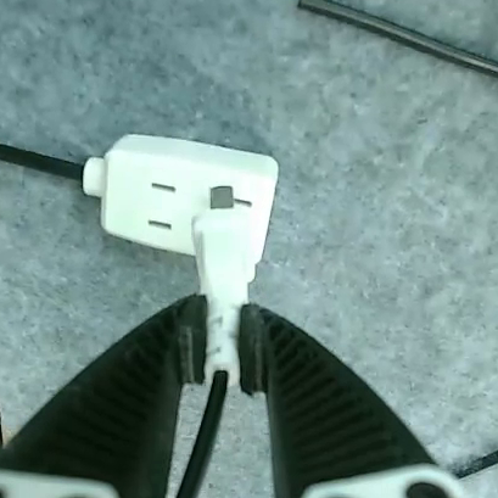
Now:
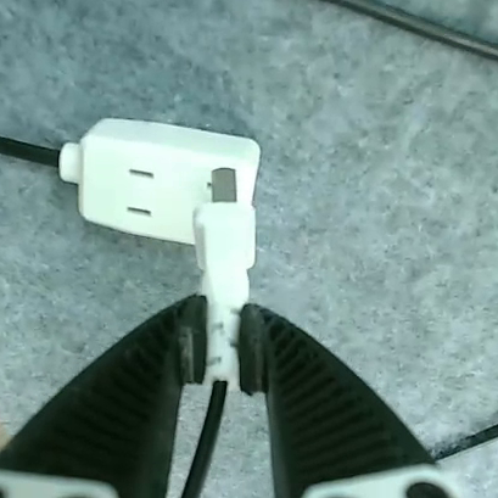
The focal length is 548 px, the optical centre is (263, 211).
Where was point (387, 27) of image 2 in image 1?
[403, 48]
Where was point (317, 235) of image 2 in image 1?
[332, 251]
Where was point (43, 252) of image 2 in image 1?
[62, 265]
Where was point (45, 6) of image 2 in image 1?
[73, 25]
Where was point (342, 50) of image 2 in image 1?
[359, 70]
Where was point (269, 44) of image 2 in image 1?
[288, 64]
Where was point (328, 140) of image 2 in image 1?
[343, 158]
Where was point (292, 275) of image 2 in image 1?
[306, 291]
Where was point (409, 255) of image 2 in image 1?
[422, 272]
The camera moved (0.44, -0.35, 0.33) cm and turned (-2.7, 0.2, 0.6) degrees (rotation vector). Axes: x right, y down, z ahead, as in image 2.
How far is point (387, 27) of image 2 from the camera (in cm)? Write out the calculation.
Same point in image 1: (403, 48)
Lens distortion: small
With the camera's turn undone = (403, 48) rotated by (2.7, -0.2, -0.6) degrees = (401, 18)
Parallax in x = 401 - 387 = 14 px
Pixels from centre = 401 - 263 = 138 px
Depth = (focal length · move right - pixels from centre · move ahead) / parallax = (548 · 0.44 - 138 · 0.33) / 14 = (241.12 - 45.54) / 14 = 195.58 / 14 = 14.0 cm
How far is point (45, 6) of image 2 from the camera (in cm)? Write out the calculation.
Same point in image 1: (73, 25)
Lens distortion: small
With the camera's turn undone = (73, 25) rotated by (2.7, -0.2, -0.6) degrees = (65, -2)
Parallax in x = 65 - 45 = 20 px
Pixels from centre = 65 - 263 = -198 px
Depth = (focal length · move right - pixels from centre · move ahead) / parallax = (548 · 0.44 - (-198) · 0.33) / 20 = (241.12 - (-65.34)) / 20 = 306.46 / 20 = 15.3 cm
